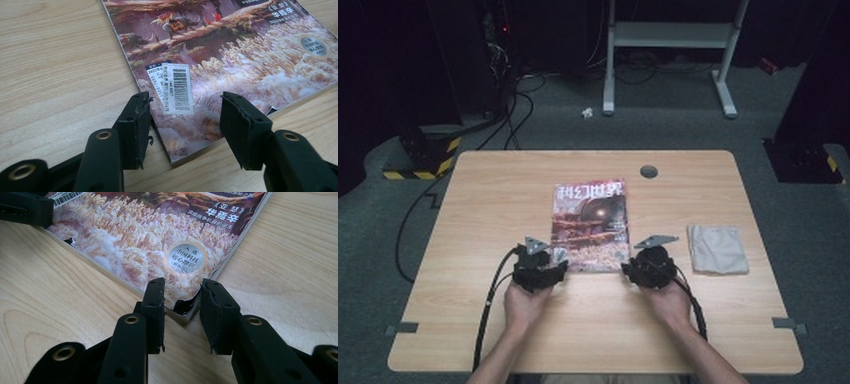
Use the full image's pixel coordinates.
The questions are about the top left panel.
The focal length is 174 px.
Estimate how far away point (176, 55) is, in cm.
12.4
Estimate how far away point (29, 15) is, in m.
0.140
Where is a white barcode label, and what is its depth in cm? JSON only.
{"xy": [178, 88], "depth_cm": 10.6}
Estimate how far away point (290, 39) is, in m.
0.155
